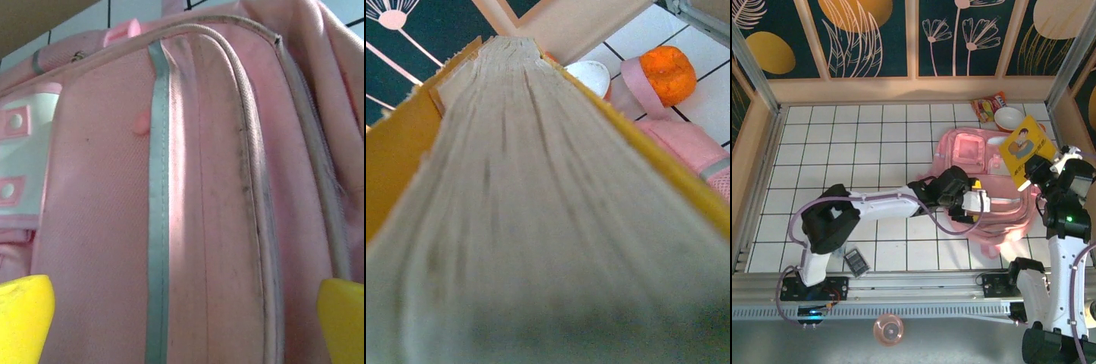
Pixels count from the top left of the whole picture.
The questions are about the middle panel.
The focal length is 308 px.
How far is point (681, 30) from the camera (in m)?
0.446
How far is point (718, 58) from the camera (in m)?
0.390
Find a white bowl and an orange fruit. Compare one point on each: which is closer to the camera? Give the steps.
White bowl: at (588, 75), depth ~ 45.4 cm
Orange fruit: at (666, 72), depth ~ 36.8 cm
Compare the depths: 36.8 < 45.4
Closer: orange fruit
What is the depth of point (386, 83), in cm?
55.9
